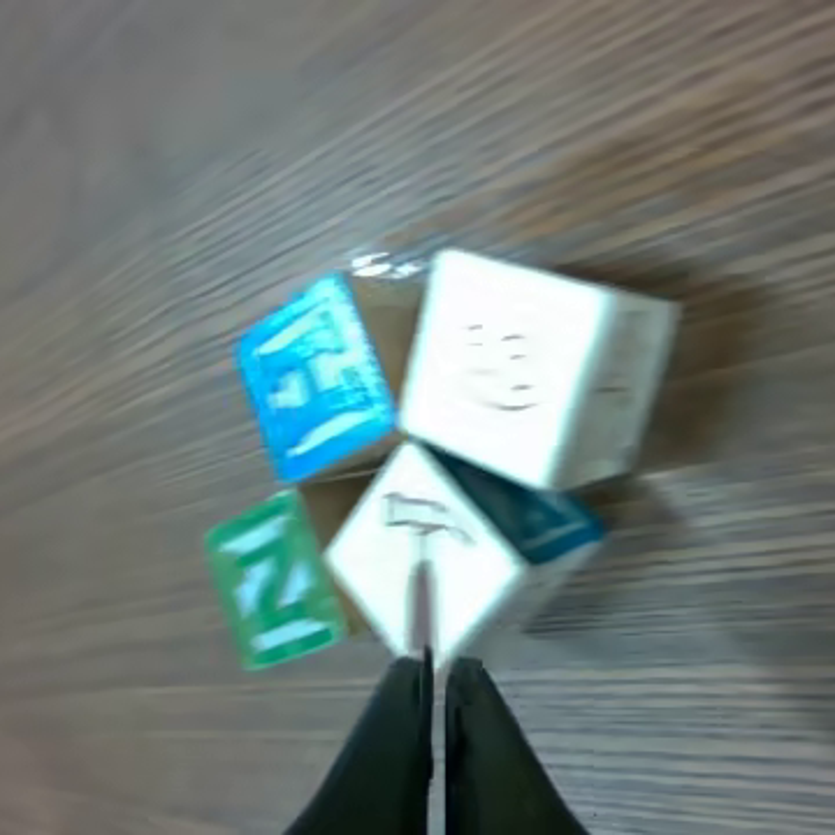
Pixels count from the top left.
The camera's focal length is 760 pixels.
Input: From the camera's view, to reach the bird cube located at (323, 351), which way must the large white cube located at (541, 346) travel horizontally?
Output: left
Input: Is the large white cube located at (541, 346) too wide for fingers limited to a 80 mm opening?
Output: No
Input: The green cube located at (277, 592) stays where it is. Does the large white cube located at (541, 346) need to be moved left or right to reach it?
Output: left
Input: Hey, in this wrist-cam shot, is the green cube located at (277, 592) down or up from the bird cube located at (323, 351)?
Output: down
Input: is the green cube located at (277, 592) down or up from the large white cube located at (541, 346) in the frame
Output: down
